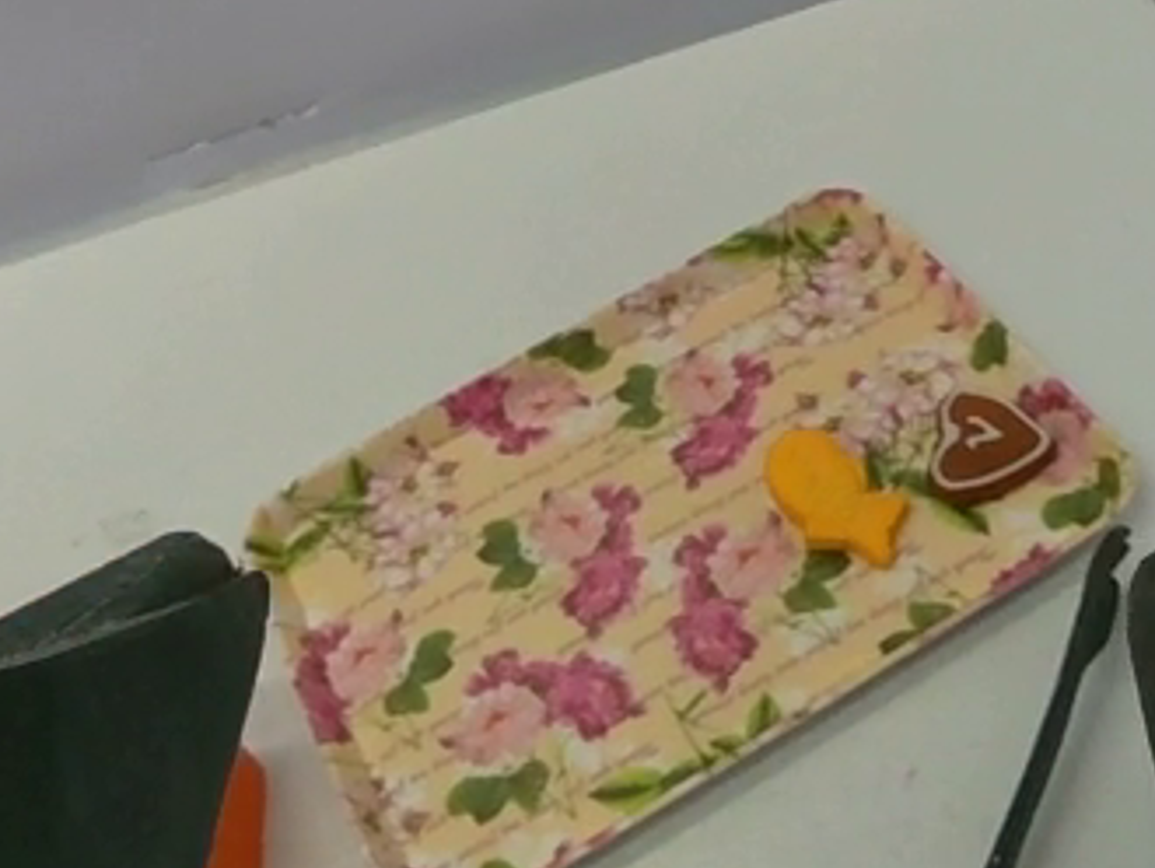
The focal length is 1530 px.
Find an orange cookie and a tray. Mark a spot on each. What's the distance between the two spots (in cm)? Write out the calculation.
Orange cookie: at (834, 495), depth ≈ 55.5 cm
Tray: at (649, 547), depth ≈ 57.2 cm
Difference in the image plane ≈ 7.1 cm
Depth difference = 57.2 - 55.5 = 1.7 cm
Total distance = sqrt(difference in the image plane^2 + depth difference^2) = sqrt(7.1^2 + 1.7^2) = 7.3 cm
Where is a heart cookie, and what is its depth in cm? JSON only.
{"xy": [988, 442], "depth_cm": 55.9}
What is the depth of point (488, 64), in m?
0.801
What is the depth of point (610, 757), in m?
0.519
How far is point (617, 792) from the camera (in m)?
0.511
